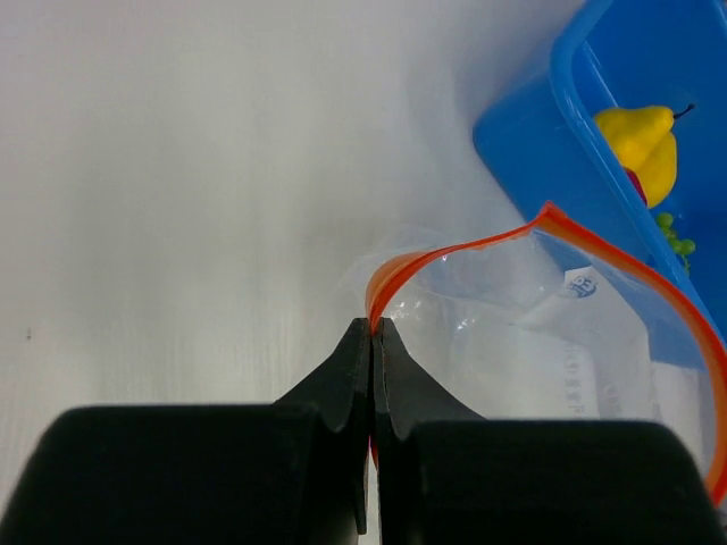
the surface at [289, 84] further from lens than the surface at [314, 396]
Yes.
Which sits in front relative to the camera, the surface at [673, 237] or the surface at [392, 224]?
surface at [392, 224]
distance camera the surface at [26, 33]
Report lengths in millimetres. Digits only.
250
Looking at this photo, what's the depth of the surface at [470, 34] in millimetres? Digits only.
438
